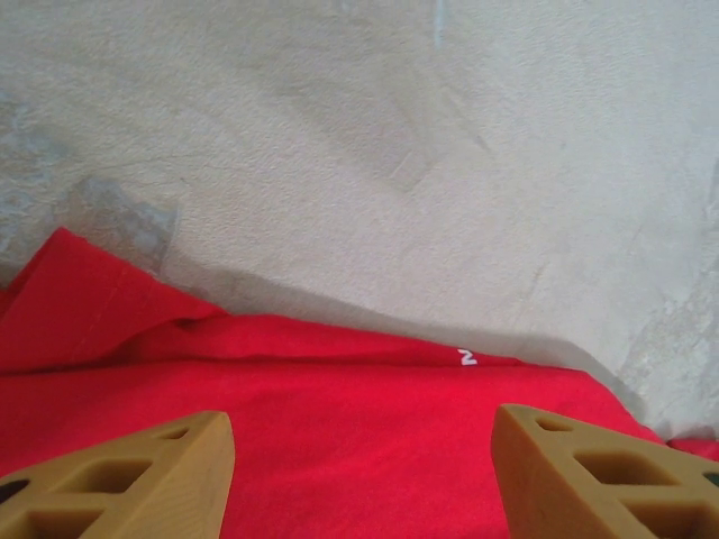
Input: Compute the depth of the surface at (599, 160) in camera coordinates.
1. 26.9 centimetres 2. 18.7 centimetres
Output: 2
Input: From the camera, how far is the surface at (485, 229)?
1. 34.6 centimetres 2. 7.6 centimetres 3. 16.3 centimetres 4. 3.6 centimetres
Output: 3
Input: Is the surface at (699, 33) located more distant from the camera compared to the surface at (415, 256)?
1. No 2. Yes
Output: 2
